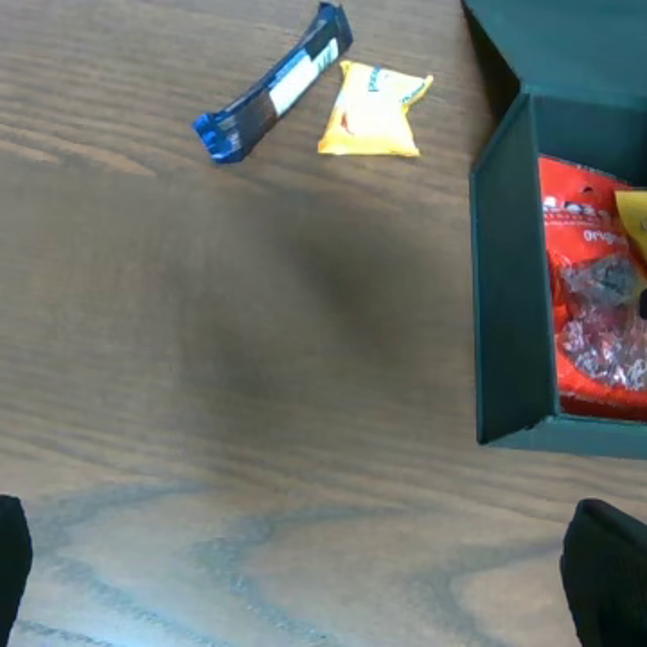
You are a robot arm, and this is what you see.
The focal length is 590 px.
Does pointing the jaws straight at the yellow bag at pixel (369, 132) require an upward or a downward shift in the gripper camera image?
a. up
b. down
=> a.
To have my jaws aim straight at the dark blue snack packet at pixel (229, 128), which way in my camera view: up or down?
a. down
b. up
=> b.
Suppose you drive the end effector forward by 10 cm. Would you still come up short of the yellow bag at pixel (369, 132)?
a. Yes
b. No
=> a.
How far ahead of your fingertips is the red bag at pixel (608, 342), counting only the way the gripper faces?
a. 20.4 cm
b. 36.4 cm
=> a.
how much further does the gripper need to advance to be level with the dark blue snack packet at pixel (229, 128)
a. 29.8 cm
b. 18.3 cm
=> a.
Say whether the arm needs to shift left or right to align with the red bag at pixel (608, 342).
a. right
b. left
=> a.
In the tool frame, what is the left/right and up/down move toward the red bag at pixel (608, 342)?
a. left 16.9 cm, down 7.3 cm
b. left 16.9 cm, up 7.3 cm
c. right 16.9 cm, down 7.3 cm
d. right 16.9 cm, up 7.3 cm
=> c.
